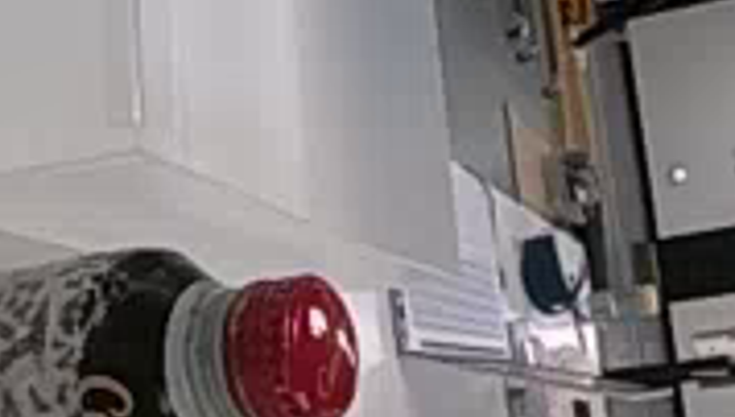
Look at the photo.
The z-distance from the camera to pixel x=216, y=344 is 20.6 centimeters.
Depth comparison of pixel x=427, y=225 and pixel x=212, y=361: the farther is pixel x=427, y=225.
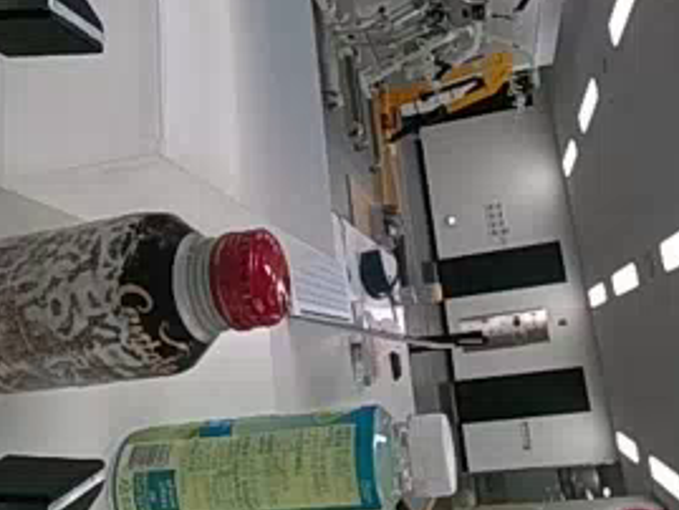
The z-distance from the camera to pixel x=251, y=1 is 53.6 centimeters.
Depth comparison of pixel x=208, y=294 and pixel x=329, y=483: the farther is pixel x=329, y=483.
